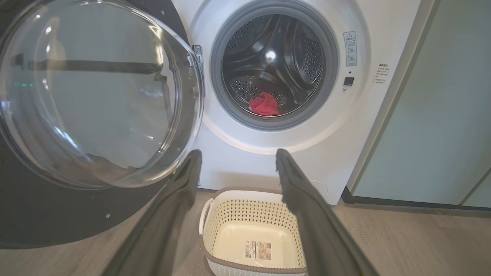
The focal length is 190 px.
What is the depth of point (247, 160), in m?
0.639
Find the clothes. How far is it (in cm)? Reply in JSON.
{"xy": [264, 104], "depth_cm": 55.8}
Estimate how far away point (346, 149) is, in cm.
56.5
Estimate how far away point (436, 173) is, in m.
0.581
